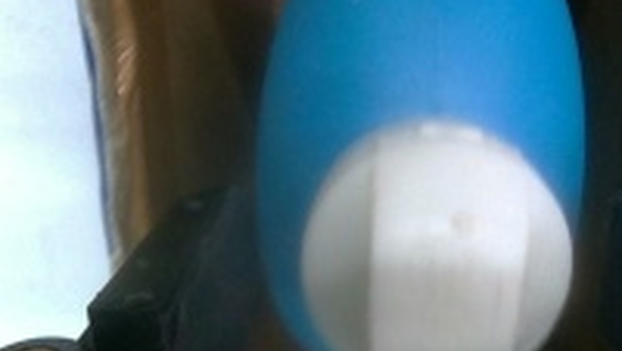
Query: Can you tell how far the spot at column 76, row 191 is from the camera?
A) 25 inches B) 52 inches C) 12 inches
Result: C) 12 inches
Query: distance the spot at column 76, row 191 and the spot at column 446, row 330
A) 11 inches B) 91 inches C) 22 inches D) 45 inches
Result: A) 11 inches
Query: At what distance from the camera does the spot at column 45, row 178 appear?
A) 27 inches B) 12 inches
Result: B) 12 inches
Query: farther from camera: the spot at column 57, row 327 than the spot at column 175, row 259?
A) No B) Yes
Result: B) Yes
